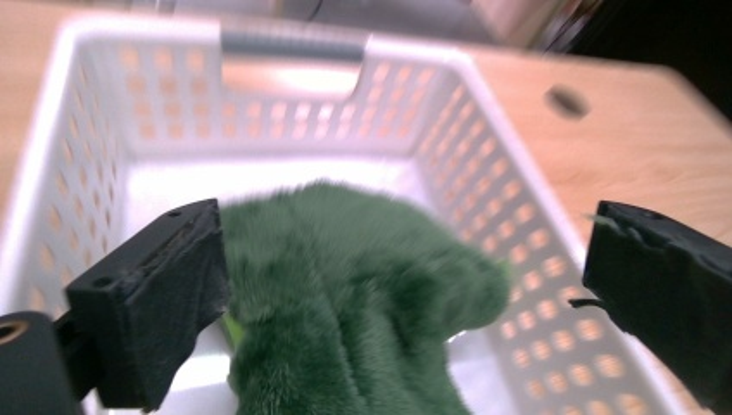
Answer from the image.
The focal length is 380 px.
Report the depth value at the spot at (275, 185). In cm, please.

24.3cm

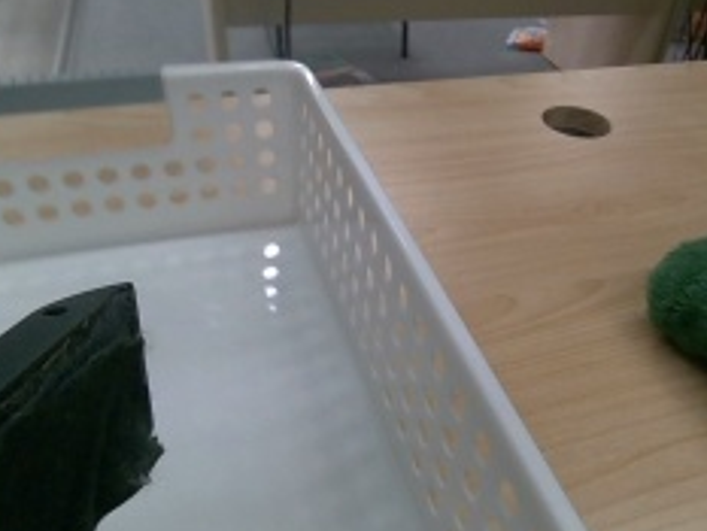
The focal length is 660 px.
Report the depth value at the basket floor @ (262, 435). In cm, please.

24.8cm

